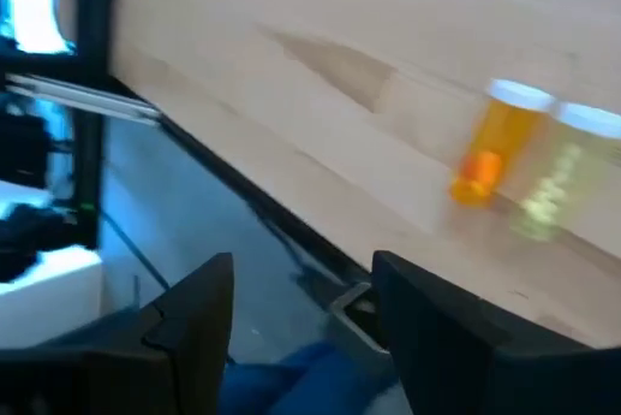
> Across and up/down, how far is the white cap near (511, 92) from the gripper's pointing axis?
right by 0.103 metres / up by 0.039 metres
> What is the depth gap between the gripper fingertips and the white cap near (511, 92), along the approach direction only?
about 0.095 metres
